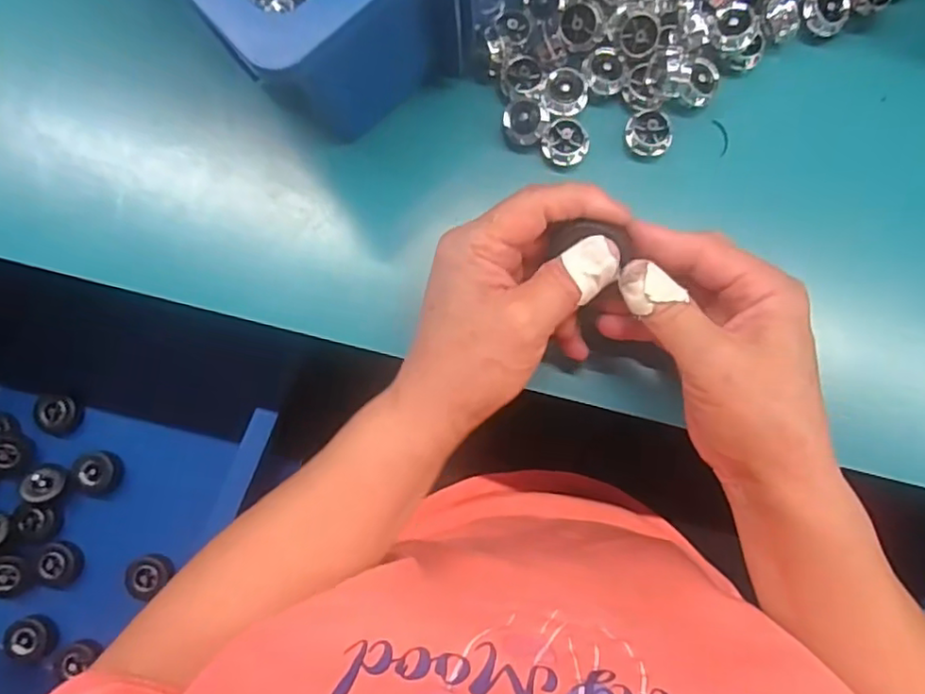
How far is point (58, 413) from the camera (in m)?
0.543
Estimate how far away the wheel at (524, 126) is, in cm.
34.0
